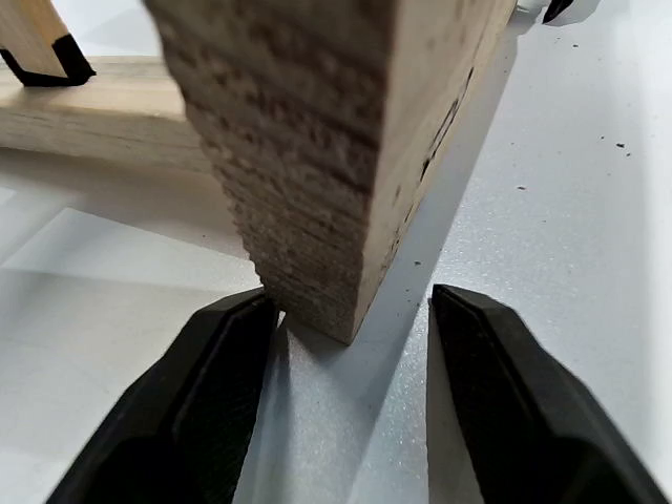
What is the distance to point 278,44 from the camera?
36 mm

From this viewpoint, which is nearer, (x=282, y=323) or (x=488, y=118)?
(x=282, y=323)

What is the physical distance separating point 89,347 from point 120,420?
0.204 ft

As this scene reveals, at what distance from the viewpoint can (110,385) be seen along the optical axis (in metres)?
0.09

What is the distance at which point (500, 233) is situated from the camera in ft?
0.38

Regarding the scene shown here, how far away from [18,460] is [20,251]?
79mm

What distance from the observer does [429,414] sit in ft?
0.28

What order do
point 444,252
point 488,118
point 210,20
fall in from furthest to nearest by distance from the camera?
point 488,118, point 444,252, point 210,20

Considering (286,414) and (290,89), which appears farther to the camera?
(286,414)

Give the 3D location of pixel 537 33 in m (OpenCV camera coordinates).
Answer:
(0.111, -0.141, 0.186)

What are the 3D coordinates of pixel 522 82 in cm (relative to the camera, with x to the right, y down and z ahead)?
(8.9, -9.7, 16.2)

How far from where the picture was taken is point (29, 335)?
10.4 centimetres

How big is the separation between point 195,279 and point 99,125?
0.193 ft

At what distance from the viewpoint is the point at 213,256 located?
116 millimetres

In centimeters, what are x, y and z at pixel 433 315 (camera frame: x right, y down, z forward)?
(2.7, 1.3, 10.1)

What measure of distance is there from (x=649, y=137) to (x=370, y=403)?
16.7cm

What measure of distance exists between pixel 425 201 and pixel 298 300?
0.07 metres

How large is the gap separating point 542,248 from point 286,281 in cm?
9.0

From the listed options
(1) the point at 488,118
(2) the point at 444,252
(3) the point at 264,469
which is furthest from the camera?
(1) the point at 488,118

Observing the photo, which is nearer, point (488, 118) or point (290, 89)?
point (290, 89)

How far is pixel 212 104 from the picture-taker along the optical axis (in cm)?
4.7

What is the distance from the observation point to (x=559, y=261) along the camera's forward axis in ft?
0.35

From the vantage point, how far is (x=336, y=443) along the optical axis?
83 mm
